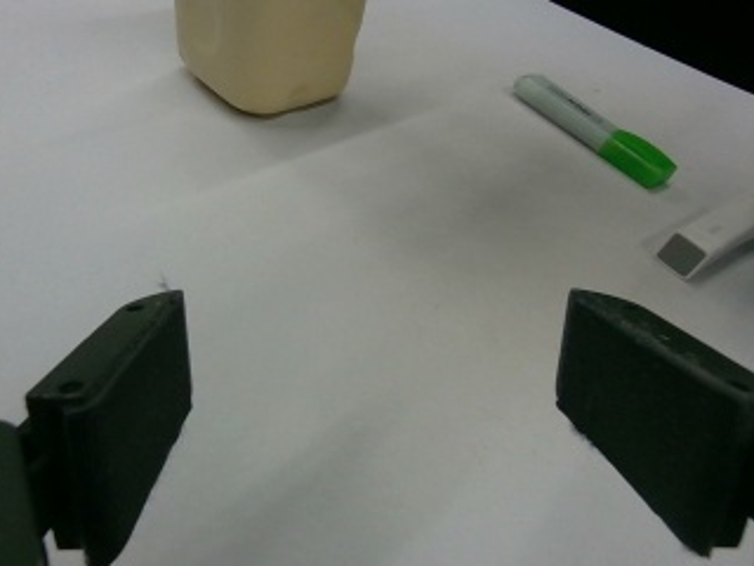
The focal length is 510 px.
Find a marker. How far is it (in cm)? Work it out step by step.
Position in the image: (616, 145)
Edges: (522, 76), (666, 179)
Size in pixels = √((666 - 522)² + (179 - 76)²) = 177 px
Actual size ≈ 11.9 cm
Depth = focal length × actual size / size in pixels = 510 × 11.9 / 177 = 34.3 cm
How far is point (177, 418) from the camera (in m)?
0.090
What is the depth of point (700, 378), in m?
0.069
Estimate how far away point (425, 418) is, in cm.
17.5
